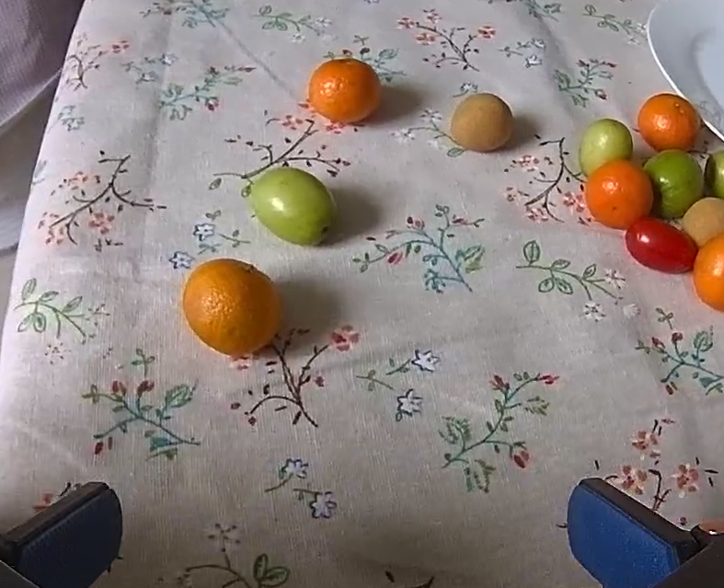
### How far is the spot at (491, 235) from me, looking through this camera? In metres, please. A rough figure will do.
0.28 metres

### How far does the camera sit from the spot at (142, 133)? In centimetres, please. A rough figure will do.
31 centimetres

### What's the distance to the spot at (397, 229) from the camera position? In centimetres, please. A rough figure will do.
28 centimetres

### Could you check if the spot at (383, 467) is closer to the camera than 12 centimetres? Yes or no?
no

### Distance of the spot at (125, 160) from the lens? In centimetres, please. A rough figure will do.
29 centimetres

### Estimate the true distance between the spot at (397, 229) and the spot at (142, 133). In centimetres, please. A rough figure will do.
13 centimetres

